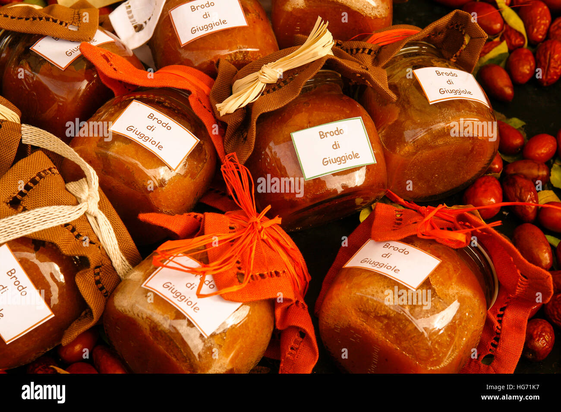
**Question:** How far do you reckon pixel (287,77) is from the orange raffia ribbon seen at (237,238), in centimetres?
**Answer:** 9.5 cm.

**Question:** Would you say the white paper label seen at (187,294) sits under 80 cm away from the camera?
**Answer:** Yep.

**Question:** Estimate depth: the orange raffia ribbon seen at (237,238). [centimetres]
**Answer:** 35.8 cm.

